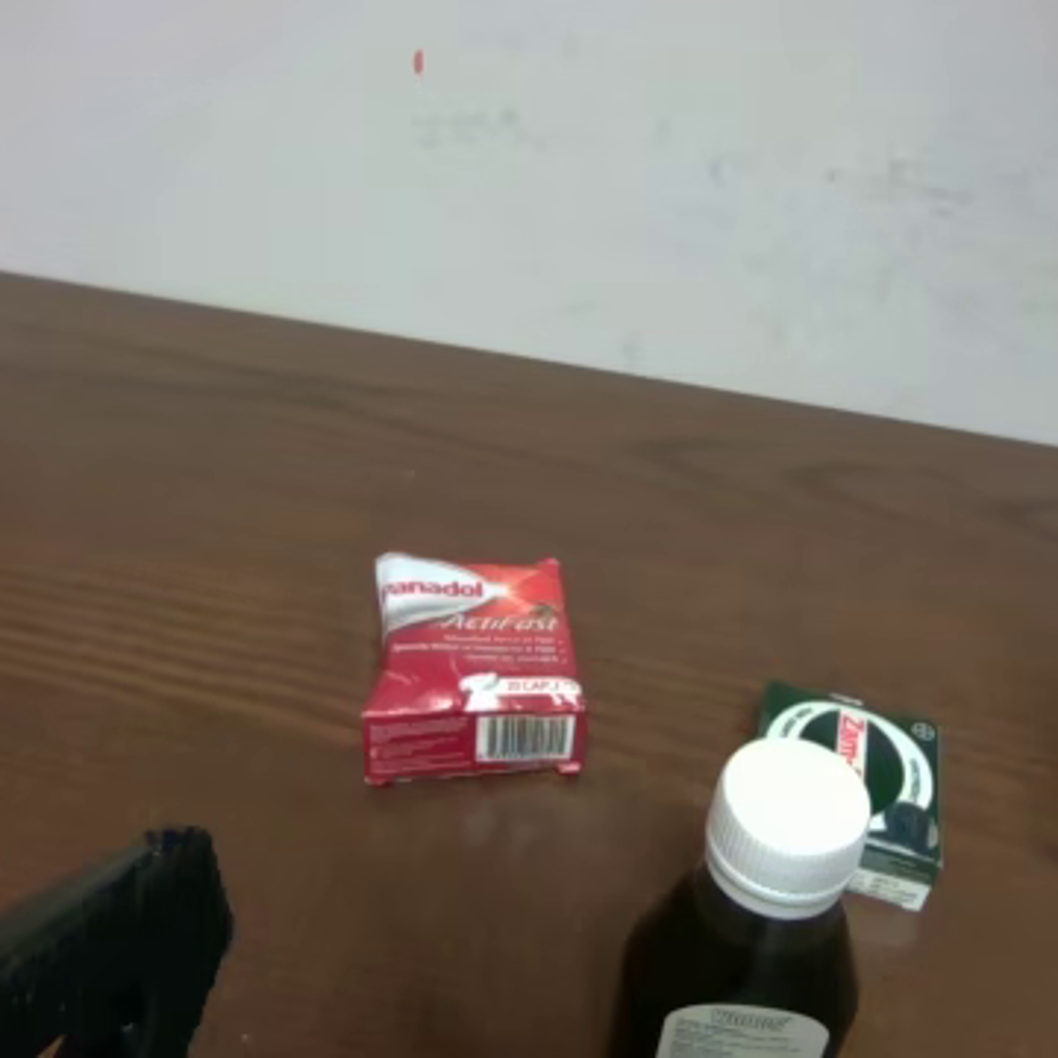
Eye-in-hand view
**Could you tell me the width of the white cap?**
About 0.028 m

**Could you tell me how far apart the green Zam-Buk box at pixel (886,745) and the bottle at pixel (742,959) really are?**
About 0.145 m

